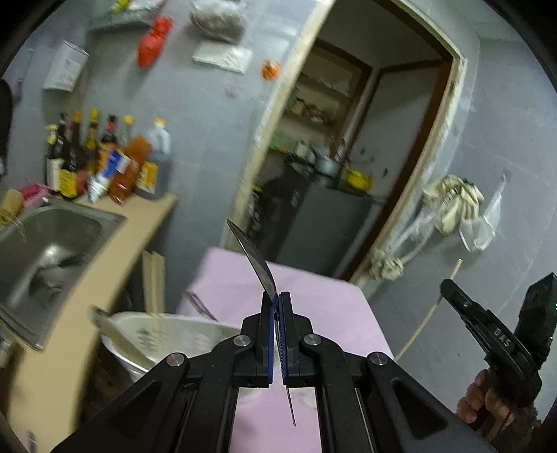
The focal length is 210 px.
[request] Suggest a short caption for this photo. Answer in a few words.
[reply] Robot gripper at work in a kitchen
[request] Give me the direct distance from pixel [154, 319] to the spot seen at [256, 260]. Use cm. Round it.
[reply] 16 cm
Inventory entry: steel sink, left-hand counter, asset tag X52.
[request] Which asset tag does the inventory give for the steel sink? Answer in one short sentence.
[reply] The inventory gives the steel sink the asset tag X52.
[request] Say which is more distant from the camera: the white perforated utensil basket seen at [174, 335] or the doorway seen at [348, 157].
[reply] the doorway
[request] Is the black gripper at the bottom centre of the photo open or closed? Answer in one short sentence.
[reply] The gripper is closed on a thin, dark object.
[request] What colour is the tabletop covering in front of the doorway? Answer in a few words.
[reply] Pale pink
